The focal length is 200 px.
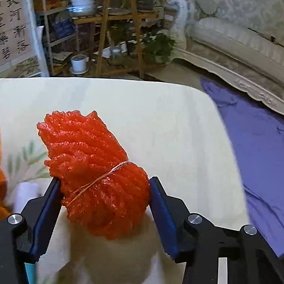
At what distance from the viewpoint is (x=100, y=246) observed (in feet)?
0.379

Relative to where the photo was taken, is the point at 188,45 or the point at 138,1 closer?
the point at 138,1

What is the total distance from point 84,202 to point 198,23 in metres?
1.517

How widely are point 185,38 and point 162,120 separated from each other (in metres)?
1.444

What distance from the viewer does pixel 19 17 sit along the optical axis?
700 mm

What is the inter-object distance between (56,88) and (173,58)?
58.29 inches

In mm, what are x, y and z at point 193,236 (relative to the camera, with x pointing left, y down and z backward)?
(-22, 39, -72)

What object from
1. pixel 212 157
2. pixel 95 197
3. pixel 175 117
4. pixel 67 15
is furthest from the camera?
pixel 67 15

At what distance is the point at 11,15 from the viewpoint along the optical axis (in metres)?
0.656

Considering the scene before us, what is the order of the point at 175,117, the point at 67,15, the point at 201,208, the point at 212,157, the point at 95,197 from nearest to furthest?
1. the point at 95,197
2. the point at 201,208
3. the point at 212,157
4. the point at 175,117
5. the point at 67,15

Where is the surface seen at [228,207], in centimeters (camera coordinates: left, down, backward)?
(-7.3, 5.3, -14.3)

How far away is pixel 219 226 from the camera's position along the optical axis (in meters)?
0.132

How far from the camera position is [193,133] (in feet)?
0.636

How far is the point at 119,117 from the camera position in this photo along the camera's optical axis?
19.8cm

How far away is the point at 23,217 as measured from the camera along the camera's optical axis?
67 millimetres

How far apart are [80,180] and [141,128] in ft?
0.360

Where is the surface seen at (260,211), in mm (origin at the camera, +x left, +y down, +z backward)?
(-593, 337, -789)

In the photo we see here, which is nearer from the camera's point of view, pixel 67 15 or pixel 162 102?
pixel 162 102

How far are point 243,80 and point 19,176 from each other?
4.965 feet

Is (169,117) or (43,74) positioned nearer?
(169,117)

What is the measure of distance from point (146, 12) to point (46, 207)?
1.328 meters

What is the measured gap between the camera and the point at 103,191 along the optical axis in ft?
0.304

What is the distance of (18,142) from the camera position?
0.535 ft
